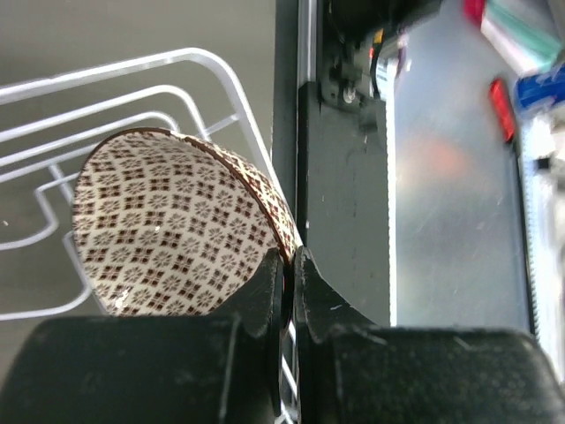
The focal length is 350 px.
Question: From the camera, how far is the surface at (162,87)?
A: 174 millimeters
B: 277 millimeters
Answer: B

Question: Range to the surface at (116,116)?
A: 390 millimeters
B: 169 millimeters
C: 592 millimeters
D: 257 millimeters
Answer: D

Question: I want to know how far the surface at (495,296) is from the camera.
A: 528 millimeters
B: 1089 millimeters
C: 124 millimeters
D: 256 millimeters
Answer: A

